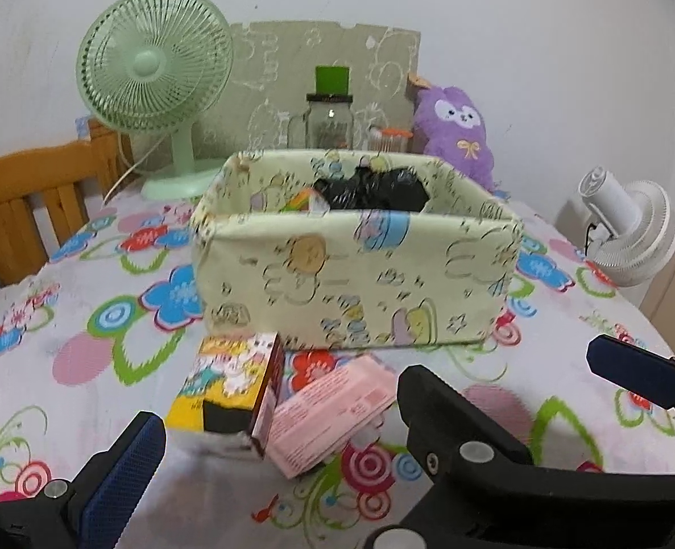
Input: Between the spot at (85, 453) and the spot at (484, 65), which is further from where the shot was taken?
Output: The spot at (484, 65) is deeper.
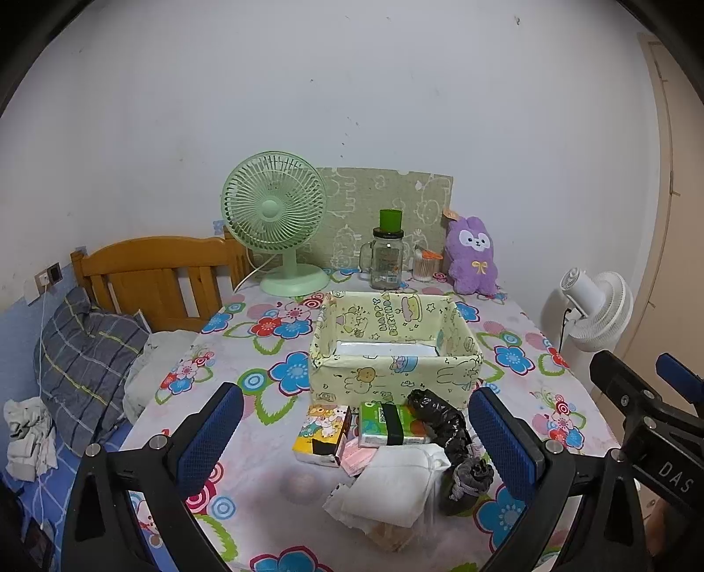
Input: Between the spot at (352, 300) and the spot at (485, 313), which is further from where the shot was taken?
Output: The spot at (485, 313) is deeper.
